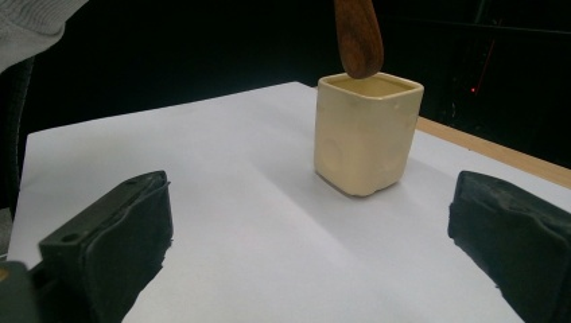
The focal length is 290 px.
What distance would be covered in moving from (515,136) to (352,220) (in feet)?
5.229

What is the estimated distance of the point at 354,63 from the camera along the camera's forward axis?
222 millimetres

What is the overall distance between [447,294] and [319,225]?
4.37 inches

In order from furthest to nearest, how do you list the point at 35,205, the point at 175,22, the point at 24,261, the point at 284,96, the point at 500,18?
the point at 500,18 → the point at 175,22 → the point at 284,96 → the point at 35,205 → the point at 24,261

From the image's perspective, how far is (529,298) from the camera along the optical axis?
0.211 feet

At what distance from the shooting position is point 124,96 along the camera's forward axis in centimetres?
66.1

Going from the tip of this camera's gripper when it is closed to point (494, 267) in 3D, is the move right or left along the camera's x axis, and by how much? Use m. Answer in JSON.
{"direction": "right", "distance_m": 0.044}

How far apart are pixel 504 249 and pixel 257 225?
21.8cm

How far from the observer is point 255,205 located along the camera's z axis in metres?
0.296

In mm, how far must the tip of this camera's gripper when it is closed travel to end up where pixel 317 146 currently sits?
209

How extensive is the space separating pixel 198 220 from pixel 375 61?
206mm

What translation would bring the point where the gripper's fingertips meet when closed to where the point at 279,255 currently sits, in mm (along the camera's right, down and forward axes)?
(-13, 71, 128)

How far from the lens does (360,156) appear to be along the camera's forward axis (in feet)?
0.900

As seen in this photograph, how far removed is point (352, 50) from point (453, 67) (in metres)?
1.634

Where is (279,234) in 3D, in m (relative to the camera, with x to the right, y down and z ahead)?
(-0.005, 0.065, 0.260)

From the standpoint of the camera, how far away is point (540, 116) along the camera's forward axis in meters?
1.313

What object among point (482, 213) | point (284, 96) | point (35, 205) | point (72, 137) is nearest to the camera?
point (482, 213)

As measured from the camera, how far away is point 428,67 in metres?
1.562

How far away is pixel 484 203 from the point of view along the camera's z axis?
0.076 m

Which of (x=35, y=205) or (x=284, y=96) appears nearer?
(x=35, y=205)

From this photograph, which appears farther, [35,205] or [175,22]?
[175,22]

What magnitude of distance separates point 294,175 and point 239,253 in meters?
0.127

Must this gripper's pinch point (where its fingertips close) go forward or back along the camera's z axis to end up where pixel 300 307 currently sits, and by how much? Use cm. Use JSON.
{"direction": "forward", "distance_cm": 8.8}

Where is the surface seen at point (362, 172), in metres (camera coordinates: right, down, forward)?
(0.075, 0.011, 0.284)

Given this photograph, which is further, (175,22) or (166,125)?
(175,22)

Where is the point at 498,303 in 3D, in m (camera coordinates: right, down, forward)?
(0.149, 0.099, 0.202)

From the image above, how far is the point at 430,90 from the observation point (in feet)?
5.296
